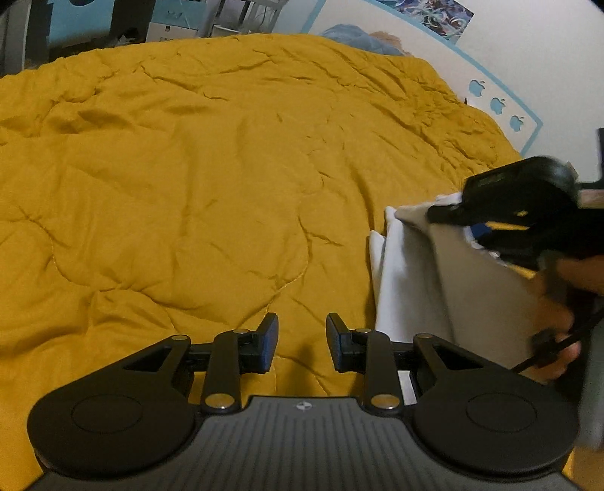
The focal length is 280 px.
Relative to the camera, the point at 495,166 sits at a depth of 92.6 cm.
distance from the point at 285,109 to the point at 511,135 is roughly 157.7 cm
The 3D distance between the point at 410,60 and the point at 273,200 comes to 120.6 cm.
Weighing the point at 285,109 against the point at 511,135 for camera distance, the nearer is the point at 285,109.
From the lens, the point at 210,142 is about 28.3 cm away.
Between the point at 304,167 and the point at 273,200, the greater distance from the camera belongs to the point at 304,167.
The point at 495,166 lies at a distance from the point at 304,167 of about 103.7 cm.
